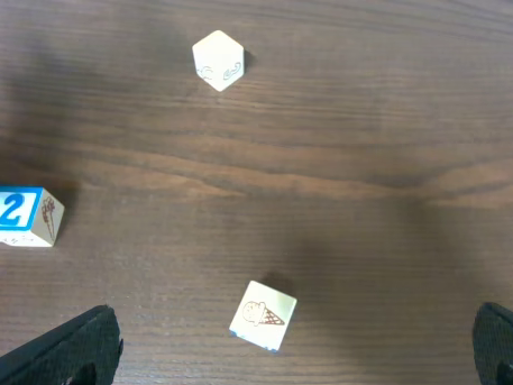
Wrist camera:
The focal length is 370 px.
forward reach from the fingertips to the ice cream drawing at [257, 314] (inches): 4
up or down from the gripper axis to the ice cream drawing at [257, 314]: down
